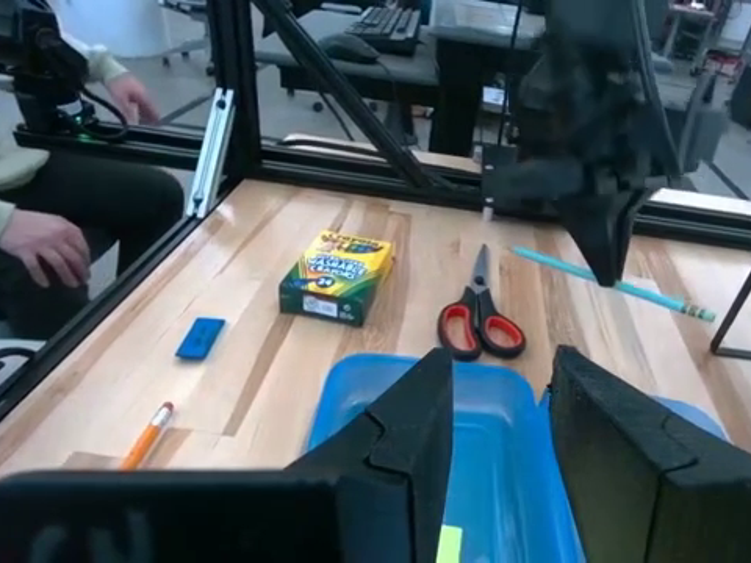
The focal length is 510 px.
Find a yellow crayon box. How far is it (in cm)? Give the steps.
Pixel: (329, 286)
Edges: (292, 268), (378, 285)
Apparent size = √((378 − 292)² + (285 − 268)²) = 88 px
Real size ≈ 7.6 cm
Depth = focal length × real size / apparent size = 510 × 7.6 / 88 = 44.0 cm
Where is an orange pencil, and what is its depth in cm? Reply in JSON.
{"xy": [144, 443], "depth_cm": 30.9}
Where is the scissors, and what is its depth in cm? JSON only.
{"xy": [493, 335], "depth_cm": 44.4}
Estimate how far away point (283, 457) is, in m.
0.32
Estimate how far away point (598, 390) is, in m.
0.08
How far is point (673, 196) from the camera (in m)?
0.74
